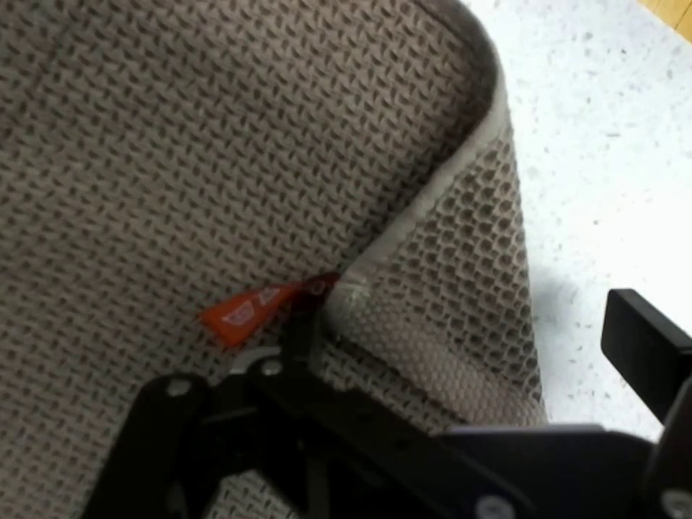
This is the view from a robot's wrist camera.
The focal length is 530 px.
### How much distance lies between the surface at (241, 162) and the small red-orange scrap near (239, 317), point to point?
1.8 in

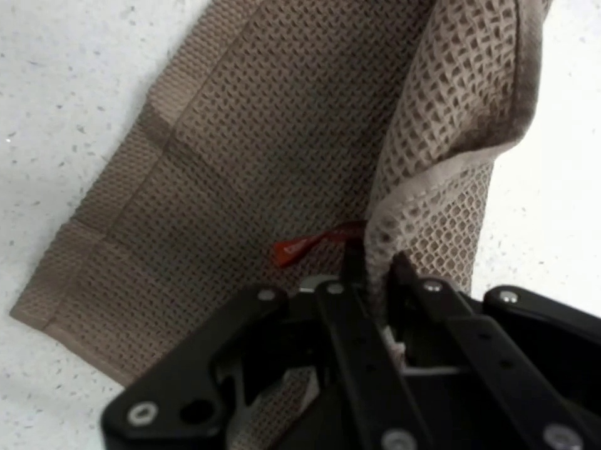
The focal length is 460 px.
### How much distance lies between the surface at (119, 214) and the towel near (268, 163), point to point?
3.0 in

